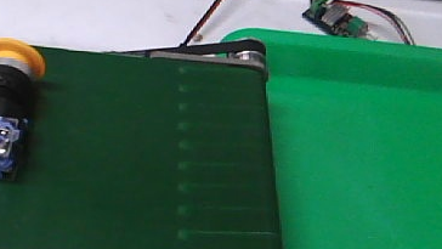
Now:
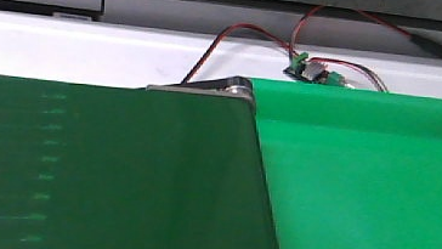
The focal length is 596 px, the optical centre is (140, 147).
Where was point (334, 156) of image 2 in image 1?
[349, 115]
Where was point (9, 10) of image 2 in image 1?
out of view
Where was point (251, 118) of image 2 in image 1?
[262, 87]
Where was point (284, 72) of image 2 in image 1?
[303, 15]
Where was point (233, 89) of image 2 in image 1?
[244, 55]
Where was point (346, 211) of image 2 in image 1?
[357, 179]
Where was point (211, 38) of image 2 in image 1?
out of view
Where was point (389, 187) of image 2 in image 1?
[404, 151]
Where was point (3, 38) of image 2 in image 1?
out of view
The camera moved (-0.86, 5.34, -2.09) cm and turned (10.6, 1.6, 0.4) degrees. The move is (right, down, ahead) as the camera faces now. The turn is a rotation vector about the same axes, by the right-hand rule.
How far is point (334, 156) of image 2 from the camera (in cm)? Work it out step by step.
Same point in image 1: (349, 115)
Lens distortion: small
Corrected for the turn = (349, 115) rotated by (-10.6, -1.6, -0.4) degrees = (332, 224)
Parallax in y = 224 - 156 = 68 px
Pixels from centre = 224 - 147 = 77 px
Depth = (focal length · move down - pixels from centre · move ahead) / parallax = (596 · 5.34 - 77 · (-2.09)) / 68 = (3182.64 - (-160.93)) / 68 = 3343.57 / 68 = 49.2 cm
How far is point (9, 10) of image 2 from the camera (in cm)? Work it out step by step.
Same point in image 1: out of view, so can't triangulate
Depth by eye ≈ 58.4 cm
